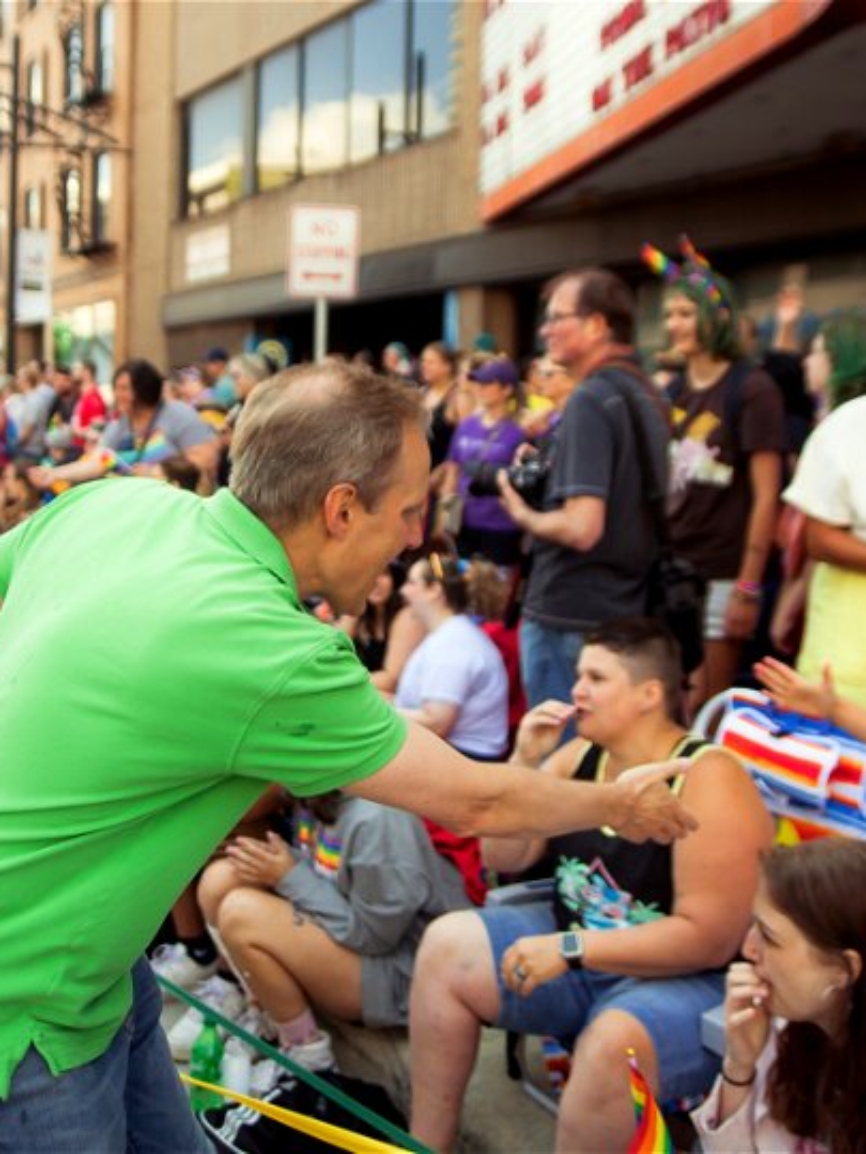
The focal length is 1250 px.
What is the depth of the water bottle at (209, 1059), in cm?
310.5
